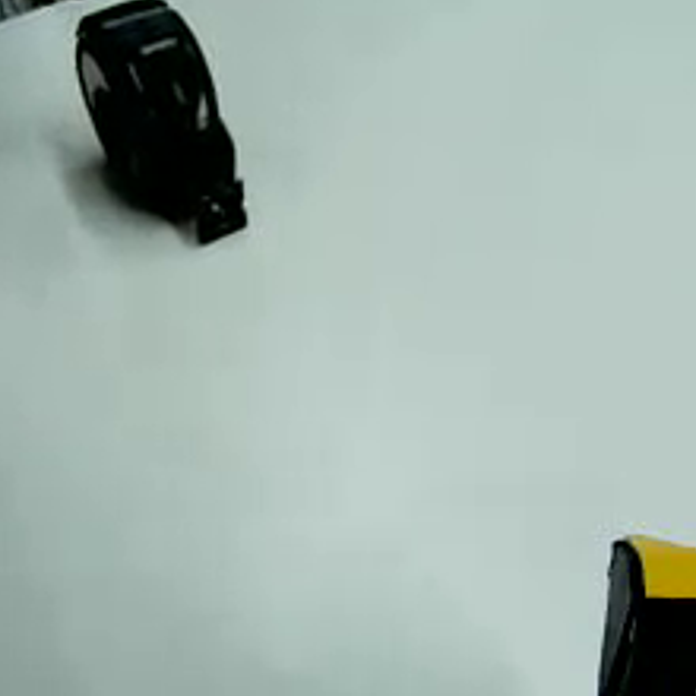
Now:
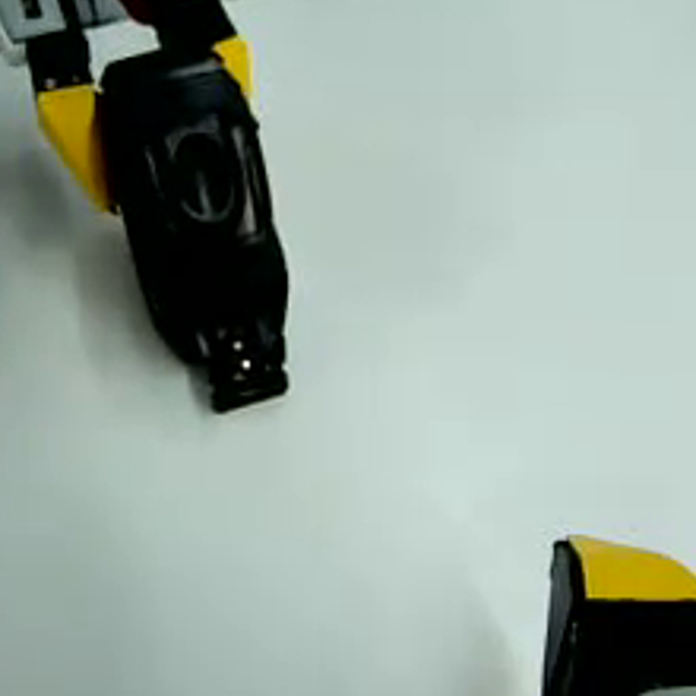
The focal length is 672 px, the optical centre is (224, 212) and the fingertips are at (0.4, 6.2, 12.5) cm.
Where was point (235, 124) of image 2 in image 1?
[187, 42]
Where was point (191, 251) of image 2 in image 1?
[165, 139]
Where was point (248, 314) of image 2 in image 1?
[212, 178]
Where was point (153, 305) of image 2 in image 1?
[135, 192]
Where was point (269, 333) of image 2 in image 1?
[228, 188]
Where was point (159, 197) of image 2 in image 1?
[142, 95]
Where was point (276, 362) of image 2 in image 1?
[237, 204]
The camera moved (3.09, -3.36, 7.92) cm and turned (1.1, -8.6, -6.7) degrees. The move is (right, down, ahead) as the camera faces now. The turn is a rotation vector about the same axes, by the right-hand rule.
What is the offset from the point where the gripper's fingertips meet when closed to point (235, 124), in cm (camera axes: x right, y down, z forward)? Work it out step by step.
Match in image 1: (187, 42)
Lens distortion: small
With the camera's turn undone = (187, 42) rotated by (-1.1, 8.6, 6.7) degrees = (307, 58)
Parallax in x = 307 - 235 = 72 px
Pixels from centre = 307 - 224 = 83 px
Depth = (focal length * move right - pixels from centre * move ahead) / parallax = (672 * 3.09 - 83 * 7.92) / 72 = (2076.48 - 657.36) / 72 = 1419.12 / 72 = 19.7 cm
Right of the camera = (x - centre x) * depth / focal length = (235 - 224) * 19.7 / 672 = 0.3 cm
Down from the camera = (y - centre y) * depth / focal length = (124 - 212) * 19.7 / 672 = -2.6 cm
Offset = (right, down, depth) - fingertips = (0.3, -2.6, 19.7) - (0.4, 6.2, 12.5) = (-0.1, -8.8, 7.2) cm
Between the fingers? no
